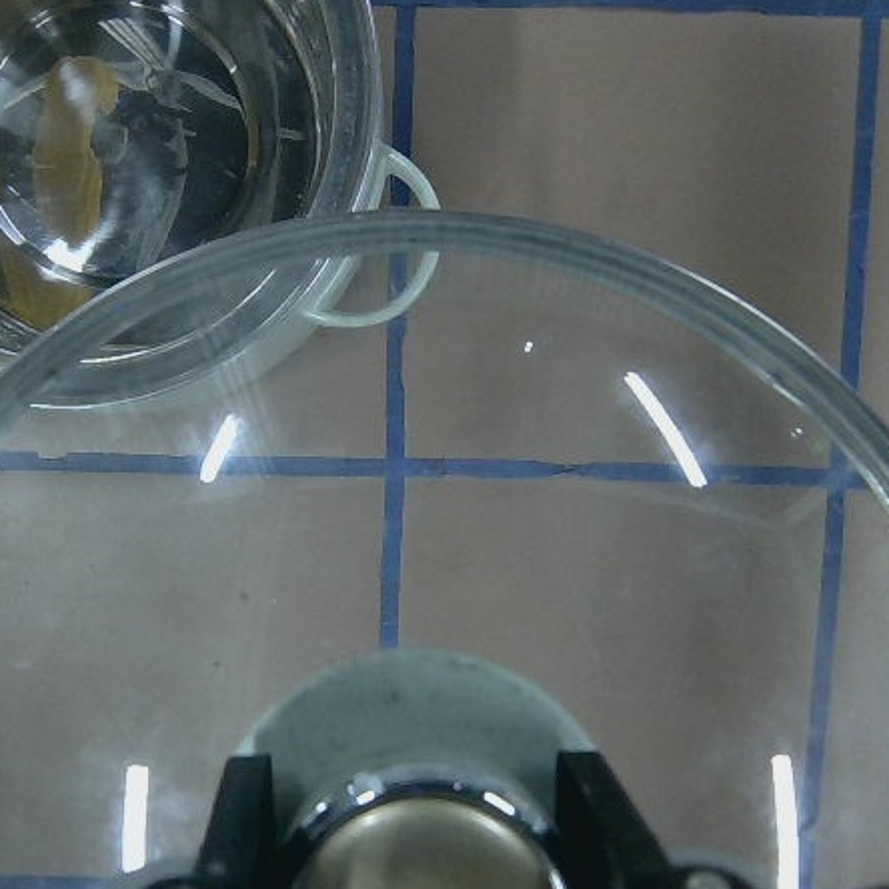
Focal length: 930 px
Along the approach direction, how far must the gripper still advance to reach the pot handle?
A: 21.9 cm B: 12.9 cm
Answer: A
What is the lateral distance, with direction, from the gripper tips to the lid near column 583, row 477?
A: left by 11.3 cm B: right by 11.3 cm
Answer: B
Is it an upward or downward move in the gripper's image to point at the lid near column 583, row 477?
A: up B: down
Answer: A
